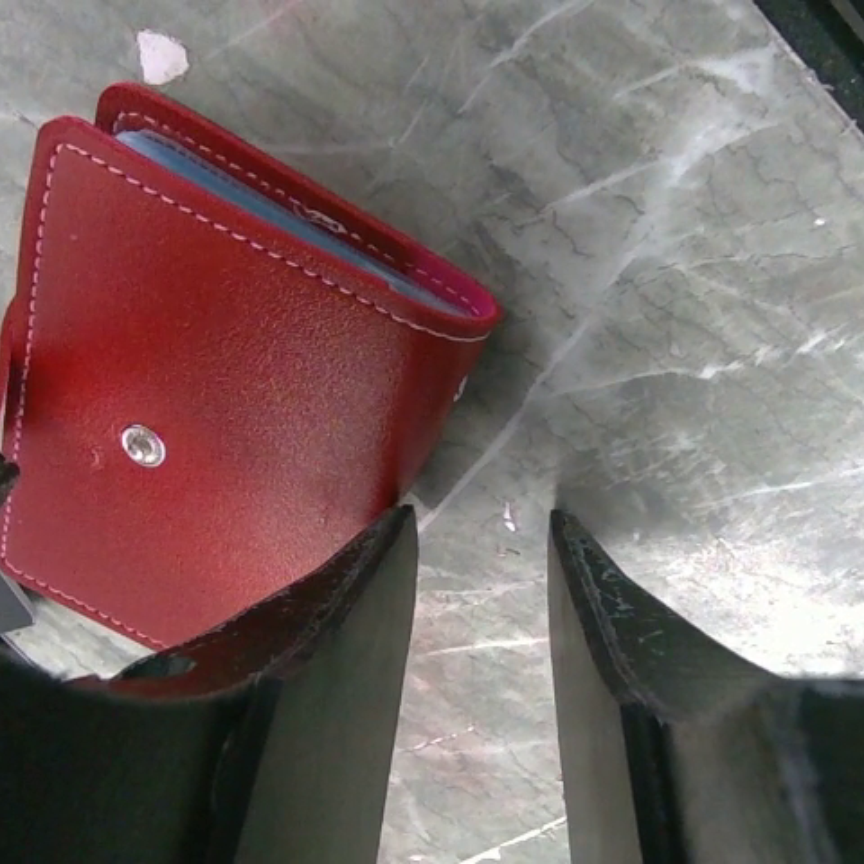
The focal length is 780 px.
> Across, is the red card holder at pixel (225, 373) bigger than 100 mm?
No.
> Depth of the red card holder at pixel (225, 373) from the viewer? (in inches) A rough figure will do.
About 5 in.
